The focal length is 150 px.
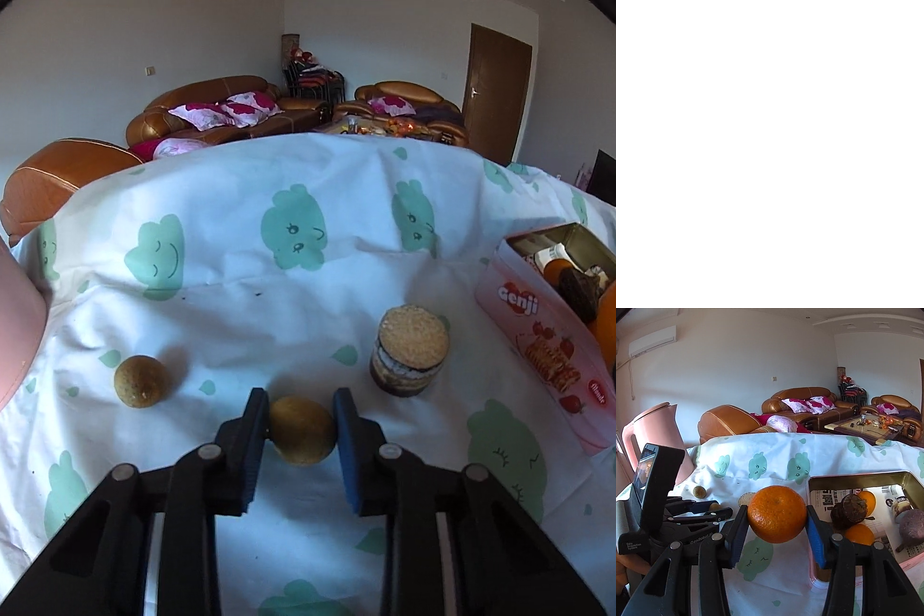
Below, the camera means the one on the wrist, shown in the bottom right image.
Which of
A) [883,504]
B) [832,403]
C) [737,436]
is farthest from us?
[832,403]

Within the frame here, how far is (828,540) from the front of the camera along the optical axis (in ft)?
0.221

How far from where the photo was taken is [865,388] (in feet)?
10.116

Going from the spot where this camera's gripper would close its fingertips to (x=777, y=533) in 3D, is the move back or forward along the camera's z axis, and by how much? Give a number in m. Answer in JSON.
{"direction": "back", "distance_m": 0.036}

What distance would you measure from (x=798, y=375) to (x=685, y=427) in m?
2.510

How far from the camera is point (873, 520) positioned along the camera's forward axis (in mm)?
159

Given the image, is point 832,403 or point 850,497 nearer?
point 850,497

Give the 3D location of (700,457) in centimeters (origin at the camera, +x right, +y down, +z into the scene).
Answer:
(-19.7, -1.6, 38.1)

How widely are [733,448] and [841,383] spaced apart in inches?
162.33

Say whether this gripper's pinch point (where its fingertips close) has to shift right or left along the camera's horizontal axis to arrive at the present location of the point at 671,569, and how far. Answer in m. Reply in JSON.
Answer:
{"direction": "left", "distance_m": 0.053}

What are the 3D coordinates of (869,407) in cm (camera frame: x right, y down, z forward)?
(225.0, -130.5, 259.7)

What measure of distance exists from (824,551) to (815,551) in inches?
0.57

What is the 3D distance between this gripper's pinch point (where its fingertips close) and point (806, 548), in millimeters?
76

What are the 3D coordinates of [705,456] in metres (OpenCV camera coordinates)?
(-0.175, -0.018, 0.369)

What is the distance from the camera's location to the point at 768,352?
226.0cm

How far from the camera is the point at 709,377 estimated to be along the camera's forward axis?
1.900 m

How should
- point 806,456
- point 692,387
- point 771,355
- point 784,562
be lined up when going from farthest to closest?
point 771,355
point 692,387
point 806,456
point 784,562

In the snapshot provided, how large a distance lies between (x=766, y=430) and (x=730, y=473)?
853 mm

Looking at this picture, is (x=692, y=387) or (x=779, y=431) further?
(x=692, y=387)

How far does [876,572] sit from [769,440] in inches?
11.90

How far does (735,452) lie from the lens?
0.340m

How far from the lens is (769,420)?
1373 millimetres

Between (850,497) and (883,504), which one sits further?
(883,504)

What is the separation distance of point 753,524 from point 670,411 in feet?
1.177

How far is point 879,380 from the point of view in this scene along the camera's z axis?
8.582 feet

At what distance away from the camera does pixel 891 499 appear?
17.8 cm

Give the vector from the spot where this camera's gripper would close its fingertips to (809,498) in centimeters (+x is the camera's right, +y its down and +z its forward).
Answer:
(4.0, 0.0, 3.9)
